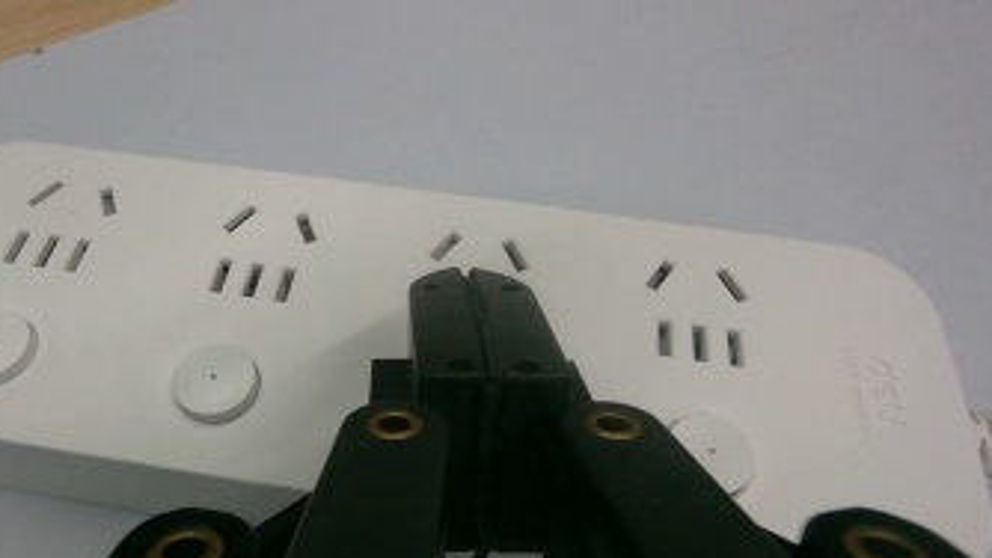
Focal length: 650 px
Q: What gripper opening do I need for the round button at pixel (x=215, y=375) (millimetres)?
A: 14 mm
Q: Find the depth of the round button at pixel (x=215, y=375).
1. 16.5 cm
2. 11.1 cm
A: 2. 11.1 cm
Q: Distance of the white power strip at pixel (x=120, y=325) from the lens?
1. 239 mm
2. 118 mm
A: 2. 118 mm
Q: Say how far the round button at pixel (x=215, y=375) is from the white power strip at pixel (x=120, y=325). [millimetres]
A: 23 mm
